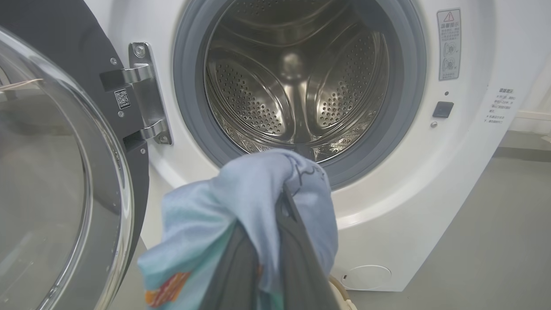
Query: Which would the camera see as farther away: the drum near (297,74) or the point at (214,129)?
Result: drum near (297,74)
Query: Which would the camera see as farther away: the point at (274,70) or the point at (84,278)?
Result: point at (274,70)
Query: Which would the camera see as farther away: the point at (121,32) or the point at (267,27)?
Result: point at (267,27)
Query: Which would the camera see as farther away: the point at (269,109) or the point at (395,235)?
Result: point at (269,109)
